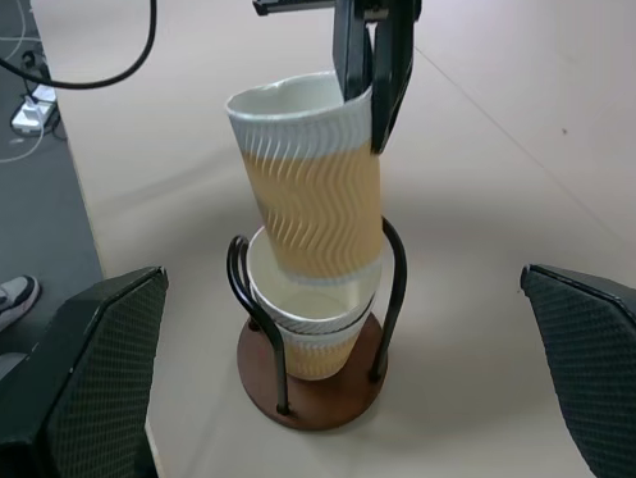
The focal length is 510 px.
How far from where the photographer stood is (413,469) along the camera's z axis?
312 mm

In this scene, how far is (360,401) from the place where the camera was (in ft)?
1.080

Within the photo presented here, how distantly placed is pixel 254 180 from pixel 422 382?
0.200 meters

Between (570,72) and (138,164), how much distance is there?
1.448 ft

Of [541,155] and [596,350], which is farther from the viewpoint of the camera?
[541,155]

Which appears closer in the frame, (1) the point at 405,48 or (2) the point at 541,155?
(1) the point at 405,48

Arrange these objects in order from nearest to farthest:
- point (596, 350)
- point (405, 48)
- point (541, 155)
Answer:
point (596, 350) < point (405, 48) < point (541, 155)

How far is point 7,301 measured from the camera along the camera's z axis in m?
1.109

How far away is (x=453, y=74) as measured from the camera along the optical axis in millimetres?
521

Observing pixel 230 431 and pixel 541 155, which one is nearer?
pixel 230 431

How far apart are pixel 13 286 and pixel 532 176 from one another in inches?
44.95

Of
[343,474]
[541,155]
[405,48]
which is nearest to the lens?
[405,48]

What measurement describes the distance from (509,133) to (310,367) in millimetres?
304

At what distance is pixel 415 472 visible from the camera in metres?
0.311

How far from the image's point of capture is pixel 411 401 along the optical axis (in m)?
0.335

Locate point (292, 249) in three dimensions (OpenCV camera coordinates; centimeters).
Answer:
(-1.2, 0.5, 23.3)

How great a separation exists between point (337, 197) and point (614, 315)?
0.143m

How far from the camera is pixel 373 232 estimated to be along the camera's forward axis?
238 mm

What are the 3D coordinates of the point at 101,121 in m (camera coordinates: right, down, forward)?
(-0.211, -0.115, 0.479)

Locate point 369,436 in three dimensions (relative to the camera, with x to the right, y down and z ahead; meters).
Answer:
(0.032, 0.124, 0.322)

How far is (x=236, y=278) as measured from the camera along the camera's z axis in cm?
23.5

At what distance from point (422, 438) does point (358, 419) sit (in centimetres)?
4.1

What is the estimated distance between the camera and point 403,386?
34.1 cm
